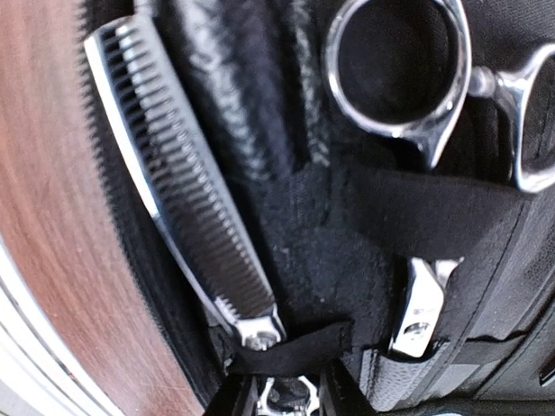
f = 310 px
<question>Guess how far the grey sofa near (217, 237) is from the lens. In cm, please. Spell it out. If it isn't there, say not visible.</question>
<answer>not visible</answer>
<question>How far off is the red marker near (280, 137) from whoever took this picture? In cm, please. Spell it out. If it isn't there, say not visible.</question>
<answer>not visible</answer>
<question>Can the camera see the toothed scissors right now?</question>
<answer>yes</answer>
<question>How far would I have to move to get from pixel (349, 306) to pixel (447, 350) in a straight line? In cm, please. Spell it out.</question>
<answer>five centimetres</answer>
